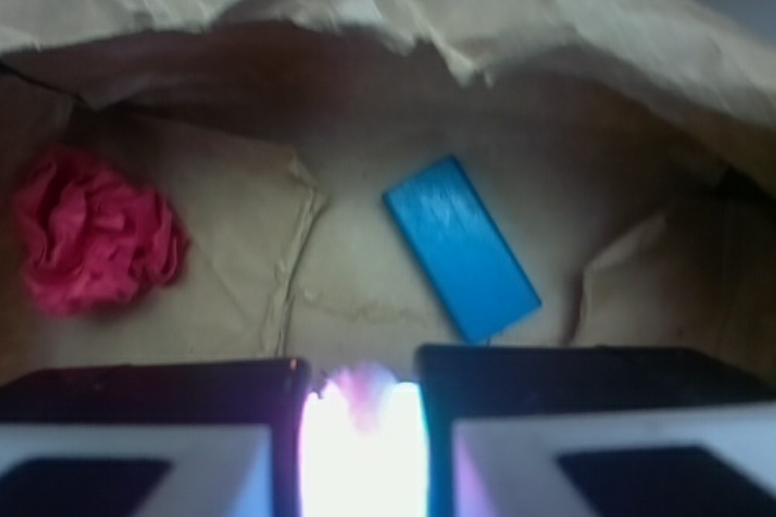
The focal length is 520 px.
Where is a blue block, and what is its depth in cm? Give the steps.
Position in the image: (480, 281)
Endpoints: (416, 175), (506, 327)
Apparent size = √((506 - 416)² + (327 - 175)²) = 177 px
Physical size ≈ 5.8 cm
Depth = focal length · physical size / apparent size = 520 · 5.8 / 177 = 17.0 cm
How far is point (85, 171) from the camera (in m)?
0.179
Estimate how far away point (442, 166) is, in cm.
17.4
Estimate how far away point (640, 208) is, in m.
0.177
